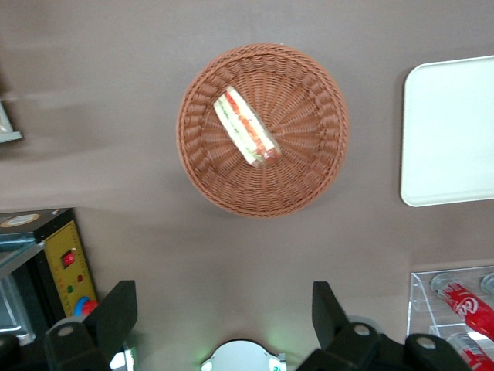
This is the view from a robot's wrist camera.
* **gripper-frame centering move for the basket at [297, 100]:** 3.9 inches right, 5.8 inches up
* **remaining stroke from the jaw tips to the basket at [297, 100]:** 15.6 inches
